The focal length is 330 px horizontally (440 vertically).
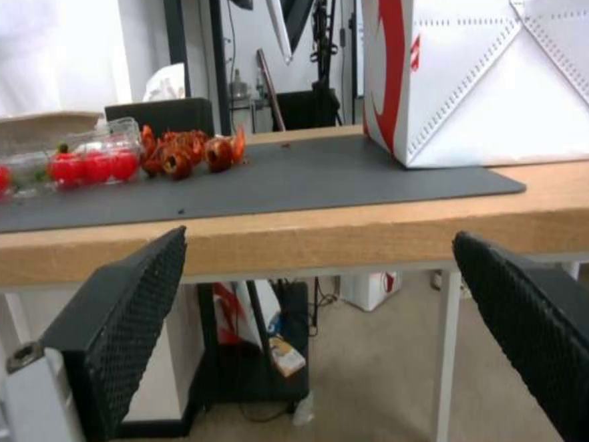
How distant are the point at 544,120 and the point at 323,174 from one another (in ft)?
0.648

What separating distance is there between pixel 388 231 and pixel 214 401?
107.6 centimetres

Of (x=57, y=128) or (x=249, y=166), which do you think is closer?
(x=249, y=166)

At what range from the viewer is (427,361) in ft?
4.242

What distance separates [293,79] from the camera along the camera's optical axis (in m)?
2.738

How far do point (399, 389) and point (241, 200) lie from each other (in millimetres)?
1116

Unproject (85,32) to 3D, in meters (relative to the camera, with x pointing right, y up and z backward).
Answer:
(-0.534, 0.361, -0.816)

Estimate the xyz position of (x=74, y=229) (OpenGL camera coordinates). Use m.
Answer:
(-0.173, -0.005, -0.251)

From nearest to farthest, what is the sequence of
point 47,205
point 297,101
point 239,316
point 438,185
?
point 438,185 → point 47,205 → point 239,316 → point 297,101

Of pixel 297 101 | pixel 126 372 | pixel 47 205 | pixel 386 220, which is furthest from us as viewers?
pixel 297 101

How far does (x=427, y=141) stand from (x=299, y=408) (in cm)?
96.9

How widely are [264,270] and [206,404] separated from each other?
41.84 inches

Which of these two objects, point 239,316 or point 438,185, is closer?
point 438,185

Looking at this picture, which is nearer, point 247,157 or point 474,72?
point 474,72

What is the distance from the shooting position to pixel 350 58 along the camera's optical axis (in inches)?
95.19

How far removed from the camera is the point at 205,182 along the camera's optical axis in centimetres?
34.3

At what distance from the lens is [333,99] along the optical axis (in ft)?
6.664

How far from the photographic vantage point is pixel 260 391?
111.8 cm

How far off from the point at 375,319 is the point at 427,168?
52.32 inches

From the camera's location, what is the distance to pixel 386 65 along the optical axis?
1.122 ft

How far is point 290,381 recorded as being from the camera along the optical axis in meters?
1.146

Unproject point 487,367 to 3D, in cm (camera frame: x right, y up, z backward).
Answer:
(71.6, -40.8, -119.4)

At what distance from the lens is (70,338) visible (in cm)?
7.0
